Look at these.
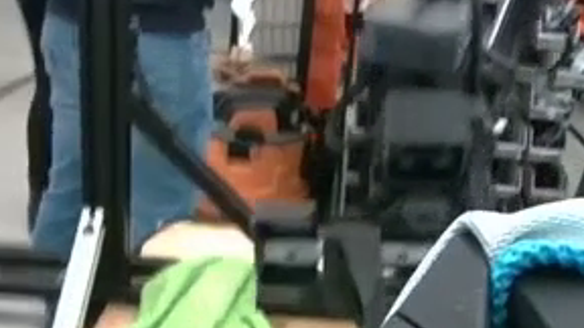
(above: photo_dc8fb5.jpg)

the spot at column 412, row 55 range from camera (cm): 37
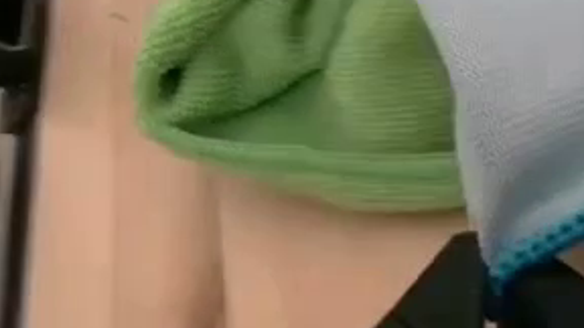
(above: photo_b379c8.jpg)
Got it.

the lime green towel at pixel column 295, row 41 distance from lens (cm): 15
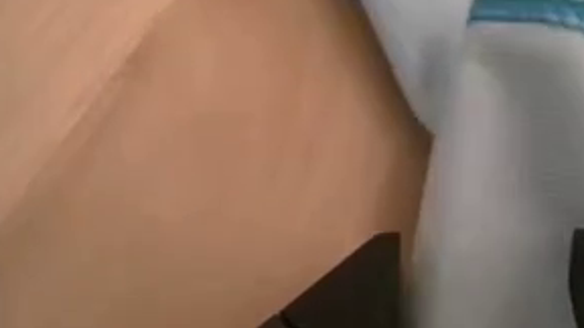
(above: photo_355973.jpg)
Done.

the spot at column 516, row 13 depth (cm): 11
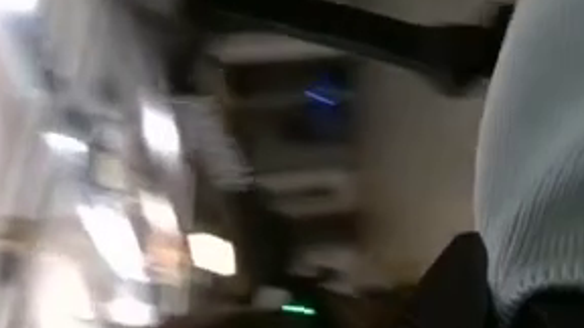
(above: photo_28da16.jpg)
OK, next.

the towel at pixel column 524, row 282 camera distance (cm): 8
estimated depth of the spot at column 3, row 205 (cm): 383
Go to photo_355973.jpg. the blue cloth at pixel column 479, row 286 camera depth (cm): 11
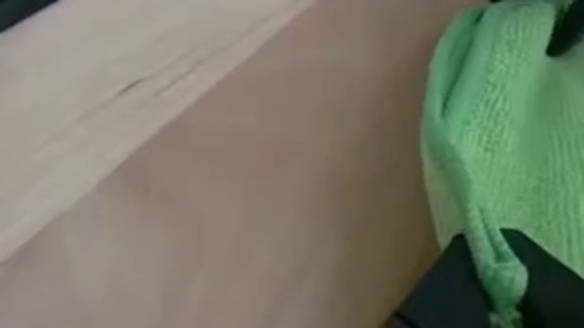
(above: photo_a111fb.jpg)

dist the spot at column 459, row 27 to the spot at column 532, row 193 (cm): 6
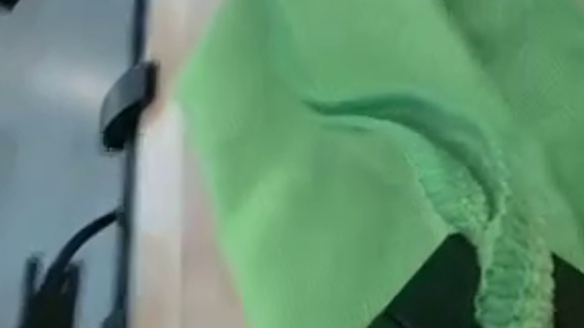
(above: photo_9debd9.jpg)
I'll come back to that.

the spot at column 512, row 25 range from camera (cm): 17
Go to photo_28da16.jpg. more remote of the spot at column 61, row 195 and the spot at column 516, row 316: spot at column 61, row 195
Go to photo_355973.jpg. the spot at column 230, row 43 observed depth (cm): 13
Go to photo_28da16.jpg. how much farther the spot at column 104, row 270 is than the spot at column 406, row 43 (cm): 346
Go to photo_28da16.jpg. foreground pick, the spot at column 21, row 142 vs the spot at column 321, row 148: spot at column 21, row 142
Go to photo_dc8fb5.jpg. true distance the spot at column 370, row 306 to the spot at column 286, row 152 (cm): 210
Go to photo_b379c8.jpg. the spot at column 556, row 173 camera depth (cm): 10
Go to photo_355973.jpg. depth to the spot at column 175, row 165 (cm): 13
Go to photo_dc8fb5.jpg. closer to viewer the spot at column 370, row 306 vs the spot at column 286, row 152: spot at column 370, row 306
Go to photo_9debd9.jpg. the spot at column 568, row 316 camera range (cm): 7
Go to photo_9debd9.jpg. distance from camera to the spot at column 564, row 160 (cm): 14
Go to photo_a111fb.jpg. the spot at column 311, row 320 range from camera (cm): 14
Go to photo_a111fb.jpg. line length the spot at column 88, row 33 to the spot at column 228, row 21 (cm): 4
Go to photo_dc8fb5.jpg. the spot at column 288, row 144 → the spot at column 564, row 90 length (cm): 101
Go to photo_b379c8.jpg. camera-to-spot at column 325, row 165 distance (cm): 15
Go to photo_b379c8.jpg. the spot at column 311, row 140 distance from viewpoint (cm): 16
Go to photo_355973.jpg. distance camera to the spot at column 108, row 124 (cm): 13
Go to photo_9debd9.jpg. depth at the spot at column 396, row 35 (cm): 16
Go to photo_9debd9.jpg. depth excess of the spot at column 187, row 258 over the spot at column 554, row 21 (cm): 13
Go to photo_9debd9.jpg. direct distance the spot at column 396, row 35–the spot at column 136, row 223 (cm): 22
